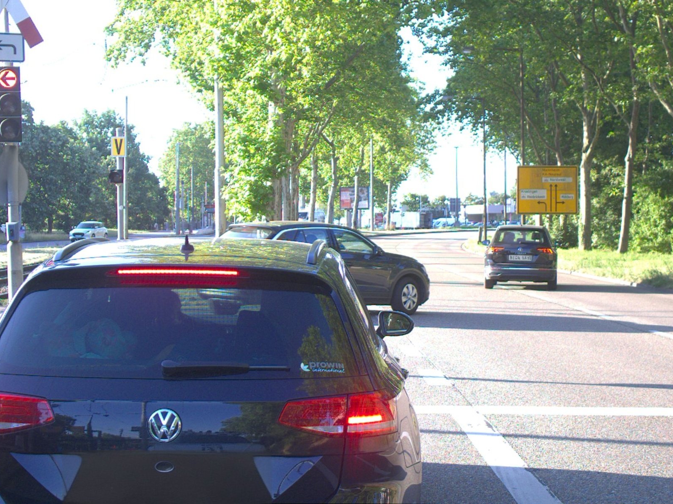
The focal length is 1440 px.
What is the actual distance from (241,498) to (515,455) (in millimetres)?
5185

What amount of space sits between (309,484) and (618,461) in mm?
5130

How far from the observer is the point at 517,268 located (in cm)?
3511

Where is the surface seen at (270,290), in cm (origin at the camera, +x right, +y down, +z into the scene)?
(-23, 13, 492)

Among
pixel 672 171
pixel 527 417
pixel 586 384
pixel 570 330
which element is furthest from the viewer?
pixel 672 171

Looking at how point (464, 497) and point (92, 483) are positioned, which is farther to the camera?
point (464, 497)

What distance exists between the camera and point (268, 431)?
4.70m

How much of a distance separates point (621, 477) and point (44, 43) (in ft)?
29.3

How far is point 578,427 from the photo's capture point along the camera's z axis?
430 inches

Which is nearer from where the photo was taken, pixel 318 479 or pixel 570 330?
pixel 318 479

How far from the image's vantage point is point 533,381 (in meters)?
14.3

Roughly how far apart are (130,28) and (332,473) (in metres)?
60.1

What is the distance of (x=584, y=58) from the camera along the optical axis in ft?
249

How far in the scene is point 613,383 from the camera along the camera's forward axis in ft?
47.0

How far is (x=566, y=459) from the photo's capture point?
377 inches

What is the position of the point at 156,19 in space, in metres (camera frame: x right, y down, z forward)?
(-7.77, -9.98, 62.02)

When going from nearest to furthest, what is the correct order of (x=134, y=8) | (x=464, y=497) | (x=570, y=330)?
(x=464, y=497)
(x=570, y=330)
(x=134, y=8)

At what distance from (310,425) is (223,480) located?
0.34 m

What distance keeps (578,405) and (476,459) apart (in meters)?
3.12

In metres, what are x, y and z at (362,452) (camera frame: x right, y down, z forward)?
(0.09, 0.67, 4.82)

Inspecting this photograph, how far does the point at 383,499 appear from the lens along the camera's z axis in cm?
489

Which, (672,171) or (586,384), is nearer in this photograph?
(586,384)

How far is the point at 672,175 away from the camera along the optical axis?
75.2m
